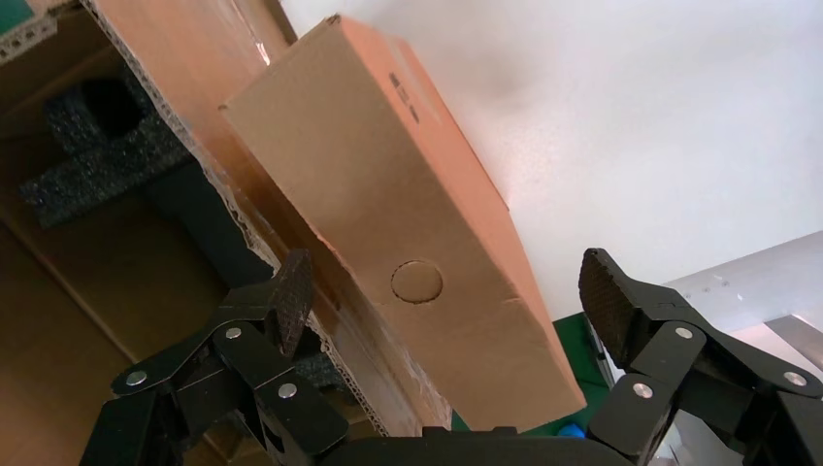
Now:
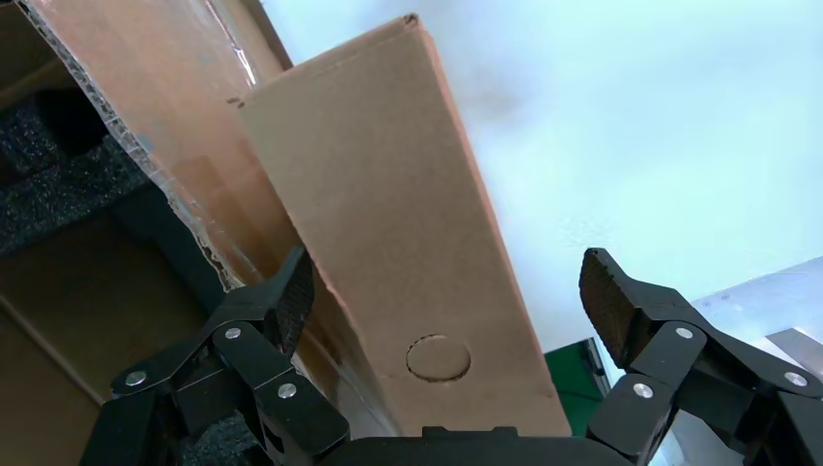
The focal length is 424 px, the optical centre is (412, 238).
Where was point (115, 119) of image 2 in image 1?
[163, 104]
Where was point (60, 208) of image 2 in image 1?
[101, 184]
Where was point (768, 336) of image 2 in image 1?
[766, 322]
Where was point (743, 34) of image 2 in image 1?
[723, 27]
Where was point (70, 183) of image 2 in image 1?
[110, 162]
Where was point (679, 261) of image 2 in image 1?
[665, 241]
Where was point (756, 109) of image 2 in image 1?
[736, 97]
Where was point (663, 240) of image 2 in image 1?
[649, 220]
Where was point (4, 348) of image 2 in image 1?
[54, 308]
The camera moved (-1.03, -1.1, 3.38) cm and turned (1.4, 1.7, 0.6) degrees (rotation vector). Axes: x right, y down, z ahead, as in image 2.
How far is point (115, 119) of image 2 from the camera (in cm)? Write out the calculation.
In image 1: (163, 104)
Lens distortion: small
Without the rotation = (163, 104) rotated by (-1.4, -1.7, -0.6) degrees = (146, 116)
Shift in x = 146 - 115 = 31 px
Pixels from centre = 146 - 412 = -266 px
Depth = (focal length · move right - pixels from centre · move ahead) / shift = (424 · (-1.03) - (-266) · 3.38) / 31 = (-436.72 - (-899.08)) / 31 = 462.36 / 31 = 14.9 cm
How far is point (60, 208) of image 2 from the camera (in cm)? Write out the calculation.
In image 1: (101, 184)
Lens distortion: small
Without the rotation = (101, 184) rotated by (-1.4, -1.7, -0.6) degrees = (82, 197)
Shift in x = 82 - 60 = 22 px
Pixels from centre = 82 - 412 = -330 px
Depth = (focal length · move right - pixels from centre · move ahead) / shift = (424 · (-1.03) - (-330) · 3.38) / 22 = (-436.72 - (-1115.4)) / 22 = 678.68 / 22 = 30.8 cm
